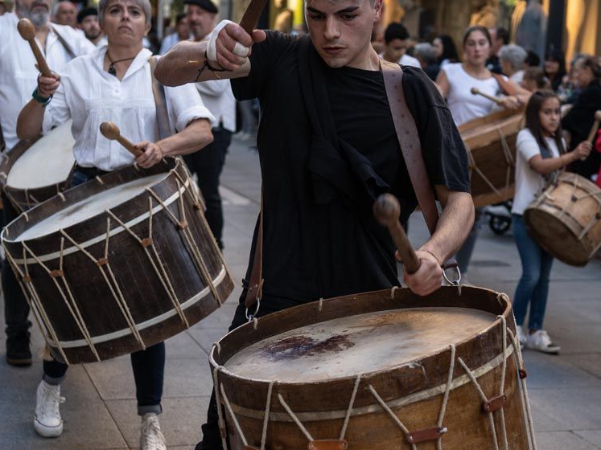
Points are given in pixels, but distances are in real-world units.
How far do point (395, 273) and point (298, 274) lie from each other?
0.96ft

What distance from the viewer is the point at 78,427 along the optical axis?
5.87 meters

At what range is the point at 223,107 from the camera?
370 inches

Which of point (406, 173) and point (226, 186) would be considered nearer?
point (406, 173)

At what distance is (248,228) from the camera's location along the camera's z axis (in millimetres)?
11882

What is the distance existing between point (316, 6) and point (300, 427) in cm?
119

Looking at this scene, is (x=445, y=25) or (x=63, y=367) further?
(x=445, y=25)

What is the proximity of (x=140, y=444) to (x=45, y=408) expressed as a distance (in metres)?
0.52

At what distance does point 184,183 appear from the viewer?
16.1 feet

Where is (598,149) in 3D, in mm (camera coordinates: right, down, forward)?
(2601, -656, 10825)

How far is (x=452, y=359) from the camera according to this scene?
2758mm

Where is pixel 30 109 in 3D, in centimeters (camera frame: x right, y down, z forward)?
(-120, -51, 565)

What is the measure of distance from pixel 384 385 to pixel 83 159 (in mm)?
3240

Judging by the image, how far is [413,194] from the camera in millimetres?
3568

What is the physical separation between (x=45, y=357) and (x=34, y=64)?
2.30 meters

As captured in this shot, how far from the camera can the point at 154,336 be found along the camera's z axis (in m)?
4.72

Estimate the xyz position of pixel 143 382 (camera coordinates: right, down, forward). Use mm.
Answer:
(-677, 680, 5405)

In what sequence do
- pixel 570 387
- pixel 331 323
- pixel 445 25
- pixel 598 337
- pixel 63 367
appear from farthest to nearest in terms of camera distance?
1. pixel 445 25
2. pixel 598 337
3. pixel 570 387
4. pixel 63 367
5. pixel 331 323

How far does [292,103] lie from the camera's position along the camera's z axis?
347 centimetres

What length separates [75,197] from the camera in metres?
5.19

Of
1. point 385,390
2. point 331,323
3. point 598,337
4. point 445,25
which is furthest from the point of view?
point 445,25

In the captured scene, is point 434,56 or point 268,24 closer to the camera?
point 434,56

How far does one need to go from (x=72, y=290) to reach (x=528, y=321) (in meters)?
4.01
